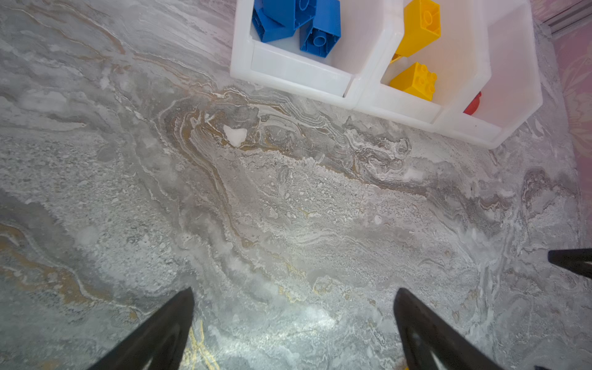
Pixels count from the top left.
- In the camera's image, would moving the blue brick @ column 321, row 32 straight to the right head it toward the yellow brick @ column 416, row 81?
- Yes.
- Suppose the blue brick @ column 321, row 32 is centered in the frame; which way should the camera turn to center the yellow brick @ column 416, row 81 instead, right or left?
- Right.
